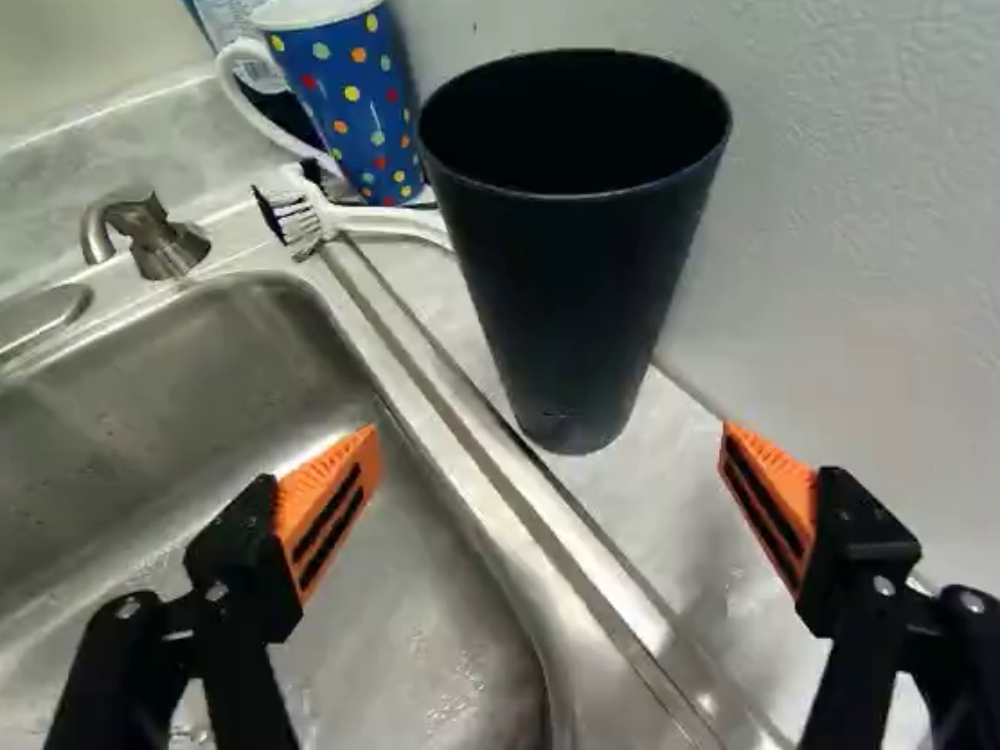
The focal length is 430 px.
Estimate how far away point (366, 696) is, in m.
0.34
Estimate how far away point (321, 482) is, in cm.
13.7
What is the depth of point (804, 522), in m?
0.12
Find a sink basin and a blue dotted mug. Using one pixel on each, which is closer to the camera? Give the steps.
Sink basin: at (99, 452), depth ≈ 34.0 cm
Blue dotted mug: at (331, 35), depth ≈ 26.8 cm
Depths: 26.8 < 34.0
Answer: blue dotted mug
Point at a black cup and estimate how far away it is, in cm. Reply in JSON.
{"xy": [571, 157], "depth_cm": 17.2}
